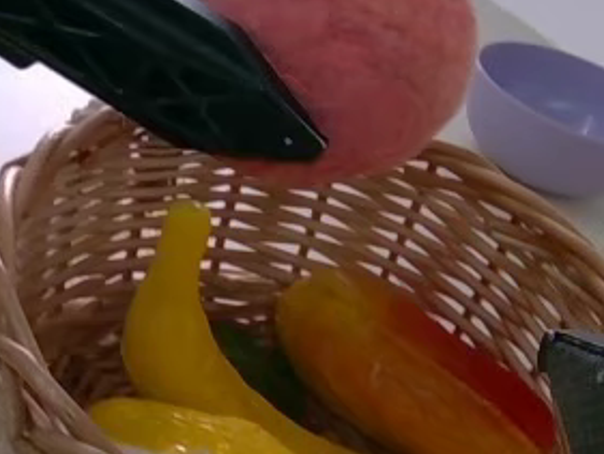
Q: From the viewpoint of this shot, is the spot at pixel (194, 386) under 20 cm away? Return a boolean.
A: False
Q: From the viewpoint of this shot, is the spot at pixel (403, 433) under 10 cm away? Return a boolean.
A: False
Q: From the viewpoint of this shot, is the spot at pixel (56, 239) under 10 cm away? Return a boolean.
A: False
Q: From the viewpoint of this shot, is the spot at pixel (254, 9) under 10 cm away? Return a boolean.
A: False
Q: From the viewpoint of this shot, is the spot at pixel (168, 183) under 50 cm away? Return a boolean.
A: True
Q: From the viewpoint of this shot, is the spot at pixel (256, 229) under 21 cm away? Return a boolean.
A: False
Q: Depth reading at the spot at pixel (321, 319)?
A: Roughly 29.8 cm from the viewpoint.
